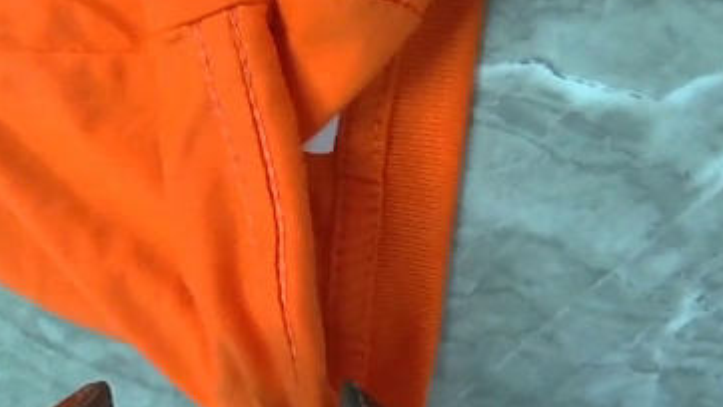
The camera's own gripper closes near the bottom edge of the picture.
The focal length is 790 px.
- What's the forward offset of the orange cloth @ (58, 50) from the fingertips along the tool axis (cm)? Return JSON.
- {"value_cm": 7.9}
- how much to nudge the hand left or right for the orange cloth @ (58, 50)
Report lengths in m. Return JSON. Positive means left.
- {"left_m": 0.039}
